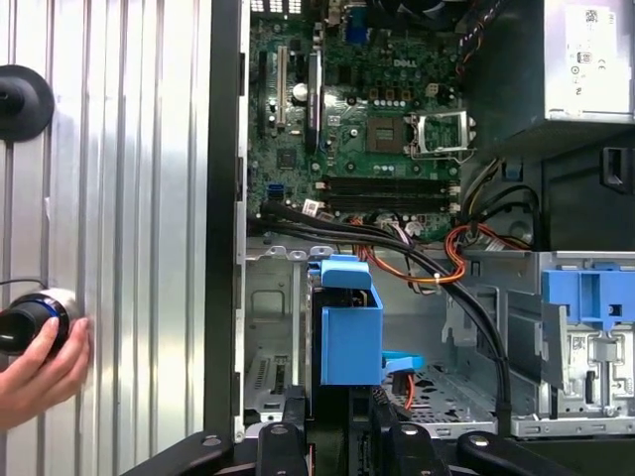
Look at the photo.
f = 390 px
point (122,95)/point (612,83) farther from lens	point (122,95)
range point (159,114) to point (612,83)	43.4 centimetres
point (73,396) / point (262,403) distance	26.1 centimetres
point (73,396) distance from lens	42.5 centimetres
closest between point (262,403) and point (159,114)	point (262,403)
point (406,156) / point (122,95) distance	32.6 centimetres
